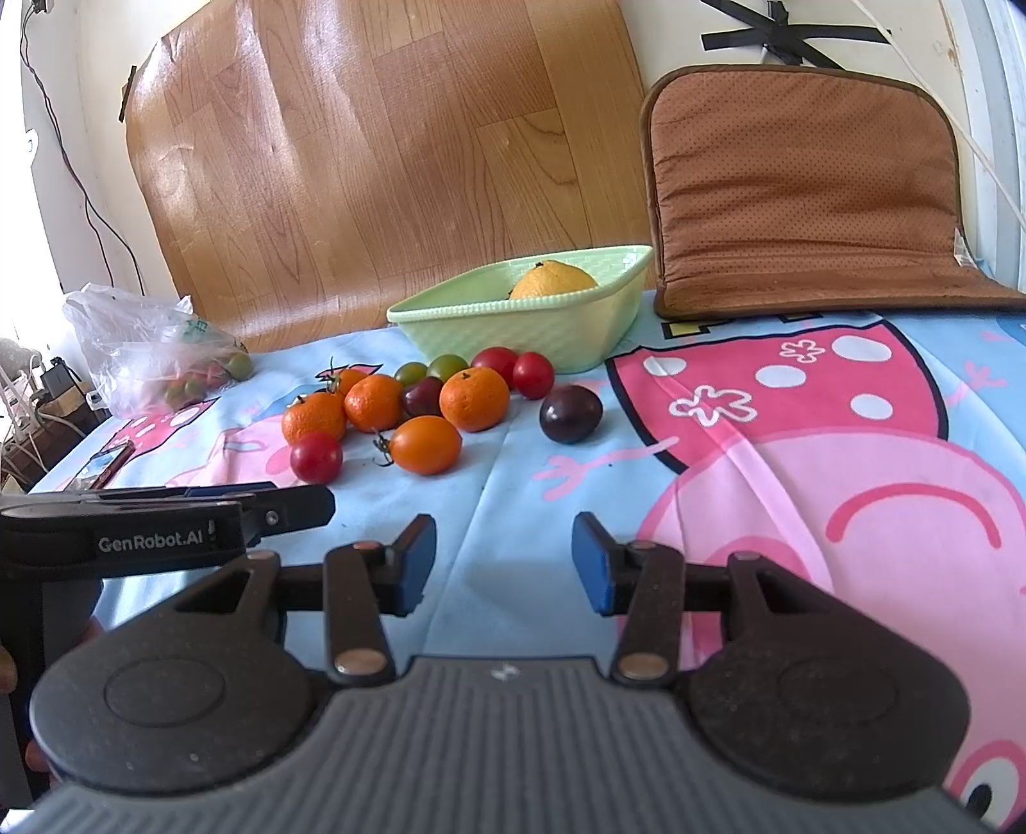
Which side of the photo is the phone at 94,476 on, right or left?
Left
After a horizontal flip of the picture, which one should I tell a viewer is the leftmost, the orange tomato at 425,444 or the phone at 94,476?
The orange tomato
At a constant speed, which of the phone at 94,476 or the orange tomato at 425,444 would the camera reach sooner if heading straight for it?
The orange tomato
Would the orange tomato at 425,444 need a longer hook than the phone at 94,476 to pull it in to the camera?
No
